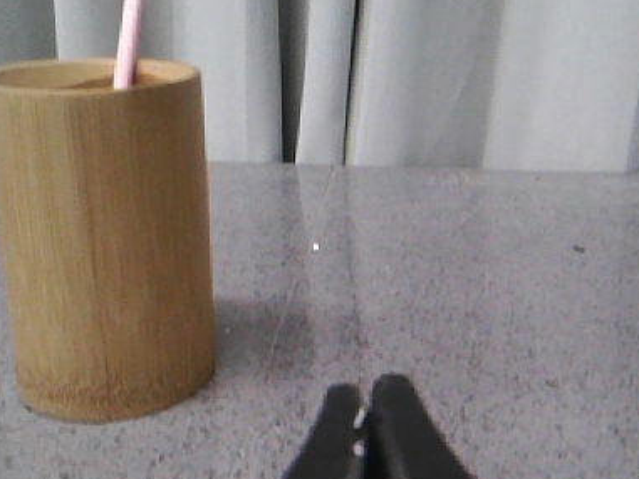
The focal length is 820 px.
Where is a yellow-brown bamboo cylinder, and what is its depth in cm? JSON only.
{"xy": [94, 164], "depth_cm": 28.1}
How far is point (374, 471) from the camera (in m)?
0.089
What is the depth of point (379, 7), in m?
0.651
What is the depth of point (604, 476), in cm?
29.1
